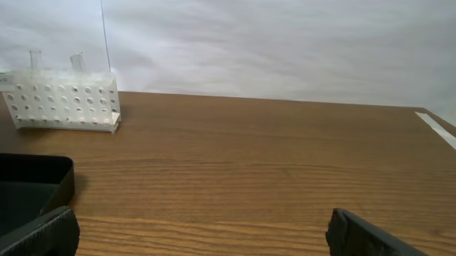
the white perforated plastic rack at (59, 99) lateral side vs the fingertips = Left
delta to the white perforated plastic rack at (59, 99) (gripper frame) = 9.7 inches left, 2.5 inches down, 13.4 inches forward
